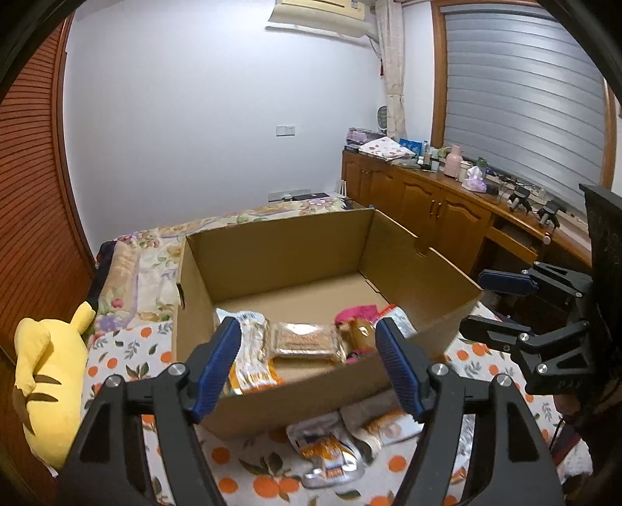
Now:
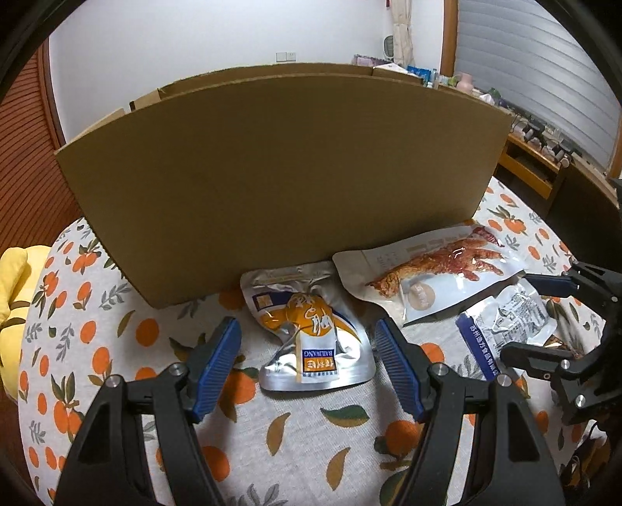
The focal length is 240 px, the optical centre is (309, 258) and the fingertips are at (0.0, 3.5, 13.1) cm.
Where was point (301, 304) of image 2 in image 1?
[323, 444]
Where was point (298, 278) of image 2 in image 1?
[319, 424]
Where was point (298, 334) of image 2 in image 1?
[322, 460]
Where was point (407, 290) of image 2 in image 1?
[384, 429]
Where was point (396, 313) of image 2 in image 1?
[376, 445]
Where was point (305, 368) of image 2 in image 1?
[327, 476]
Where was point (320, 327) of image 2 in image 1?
[334, 455]
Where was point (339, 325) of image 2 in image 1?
[344, 450]
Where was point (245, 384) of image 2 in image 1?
[292, 483]
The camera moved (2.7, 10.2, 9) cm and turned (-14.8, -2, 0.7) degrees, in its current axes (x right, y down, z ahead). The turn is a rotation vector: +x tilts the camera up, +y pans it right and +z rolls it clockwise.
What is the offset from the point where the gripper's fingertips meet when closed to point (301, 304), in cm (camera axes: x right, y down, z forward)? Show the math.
Match in image 1: (323, 444)
Lens distortion: too large to triangulate
Estimated depth ≈ 13.2 cm
Right of the camera = (x - centre x) × depth / focal length = (301 - 309) × 13.2 / 240 = -0.4 cm
Down from the camera = (y - centre y) × depth / focal length = (304 - 258) × 13.2 / 240 = 2.5 cm
Offset = (right, down, depth) - fingertips = (-0.4, 2.5, 13.2) - (0.0, 3.5, 13.1) = (-0.4, -1.0, 0.1) cm
Between the fingers? yes
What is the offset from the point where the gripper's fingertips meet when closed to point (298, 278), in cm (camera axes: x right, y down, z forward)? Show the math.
Match in image 1: (319, 424)
Lens distortion: too large to triangulate
Estimated depth ≈ 15.0 cm
Right of the camera = (x - centre x) × depth / focal length = (298 - 309) × 15.0 / 240 = -0.7 cm
Down from the camera = (y - centre y) × depth / focal length = (278 - 258) × 15.0 / 240 = 1.2 cm
Offset = (right, down, depth) - fingertips = (-0.7, 1.2, 15.0) - (0.0, 3.5, 13.1) = (-0.7, -2.3, 1.9) cm
Between the fingers? no
